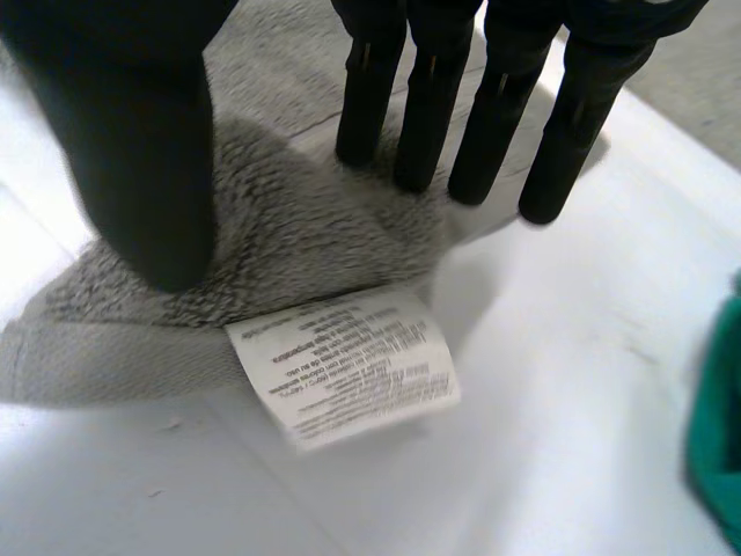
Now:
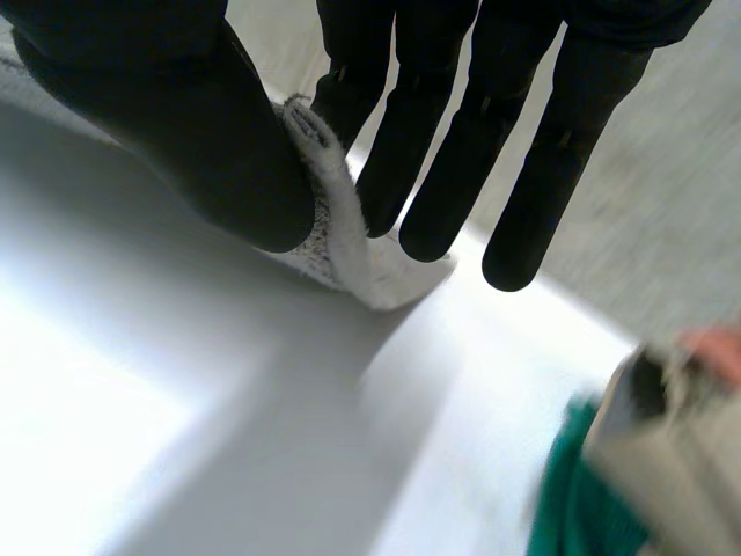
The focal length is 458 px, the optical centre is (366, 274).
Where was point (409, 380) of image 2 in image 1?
[557, 225]
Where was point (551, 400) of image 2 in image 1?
[713, 270]
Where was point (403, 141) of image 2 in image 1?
moved
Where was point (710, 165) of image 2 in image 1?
out of view
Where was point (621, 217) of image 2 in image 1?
out of view
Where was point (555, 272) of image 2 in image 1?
[716, 141]
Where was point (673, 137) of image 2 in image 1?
out of view
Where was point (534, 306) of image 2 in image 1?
[692, 173]
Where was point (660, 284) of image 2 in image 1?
out of view
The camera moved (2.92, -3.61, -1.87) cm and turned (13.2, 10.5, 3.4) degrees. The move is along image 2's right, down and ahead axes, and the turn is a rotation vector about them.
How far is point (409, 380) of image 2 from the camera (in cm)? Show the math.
In image 1: (557, 225)
Lens distortion: small
Corrected for the turn = (557, 225) rotated by (-13.2, -10.5, -3.4) degrees = (464, 323)
Shift in y = 323 - 380 = -57 px
Pixels from centre = 323 - 274 = 49 px
Depth = (focal length · move down - pixels from centre · move ahead) / shift = (458 · (-3.61) - 49 · (-1.87)) / (-57) = (-1653.38 - (-91.63)) / (-57) = -1561.75 / (-57) = 27.4 cm
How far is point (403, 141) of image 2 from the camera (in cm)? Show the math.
In image 1: it moved, so can't triangulate
Depth ≈ 13.3 cm
